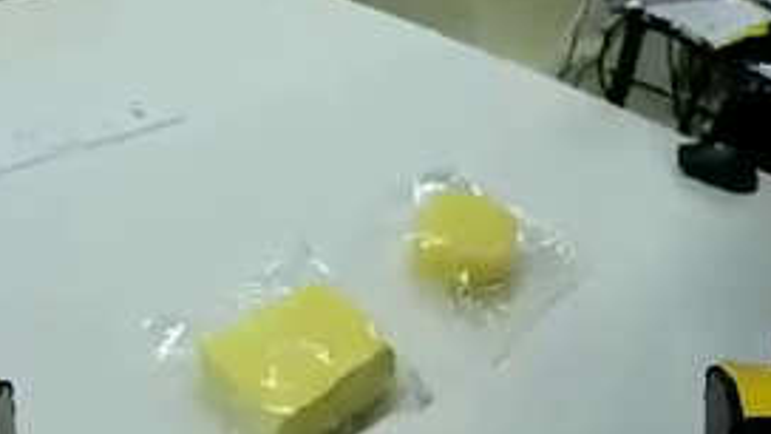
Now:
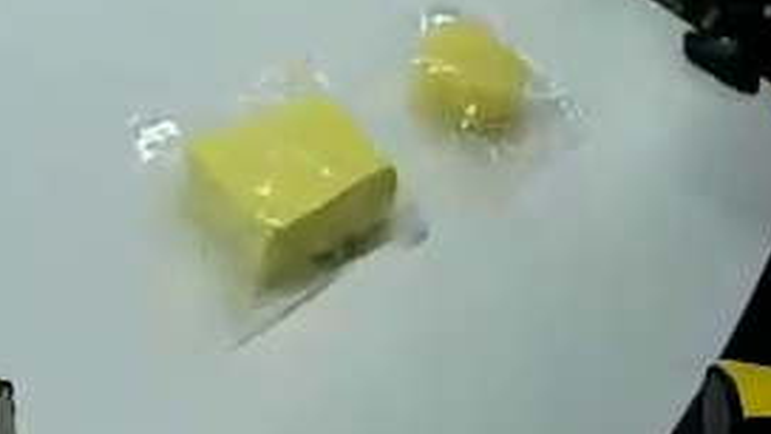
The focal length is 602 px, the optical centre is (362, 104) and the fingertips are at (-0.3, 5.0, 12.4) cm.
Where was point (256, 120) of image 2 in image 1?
[260, 314]
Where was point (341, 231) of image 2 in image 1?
[347, 408]
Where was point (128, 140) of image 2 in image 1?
[144, 340]
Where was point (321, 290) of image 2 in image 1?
out of view
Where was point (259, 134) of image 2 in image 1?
[263, 328]
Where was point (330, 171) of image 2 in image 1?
[330, 358]
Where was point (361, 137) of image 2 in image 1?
[358, 321]
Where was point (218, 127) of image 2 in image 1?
[225, 324]
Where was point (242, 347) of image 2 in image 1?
out of view
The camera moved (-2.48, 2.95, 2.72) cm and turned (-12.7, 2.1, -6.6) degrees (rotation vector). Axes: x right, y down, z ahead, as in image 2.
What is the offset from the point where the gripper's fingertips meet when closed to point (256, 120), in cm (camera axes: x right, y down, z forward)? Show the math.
Match in image 1: (260, 314)
Lens distortion: too large to triangulate
Depth ≈ 30.9 cm
Right of the camera = (x - centre x) · depth / focal length = (256 - 362) · 30.9 / 602 = -5.4 cm
Down from the camera = (y - centre y) · depth / focal length = (120 - 104) · 30.9 / 602 = 0.8 cm
From the fingertips = (right, down, depth) - fingertips = (-5.4, 0.8, 30.9) - (-0.3, 5.0, 12.4) = (-5.1, -4.2, 18.5) cm
If I closed now, would that point be between the fingertips? no
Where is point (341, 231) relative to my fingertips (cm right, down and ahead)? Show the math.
Match in image 1: (347, 408)
Lens distortion: too large to triangulate
Depth ≈ 29.6 cm
Right of the camera = (x - centre x) · depth / focal length = (341 - 362) · 29.6 / 602 = -1.0 cm
Down from the camera = (y - centre y) · depth / focal length = (231 - 104) · 29.6 / 602 = 6.2 cm
From the fingertips = (right, down, depth) - fingertips = (-1.0, 6.2, 29.6) - (-0.3, 5.0, 12.4) = (-0.7, 1.2, 17.2) cm
If I closed now, would that point be between the fingertips? no
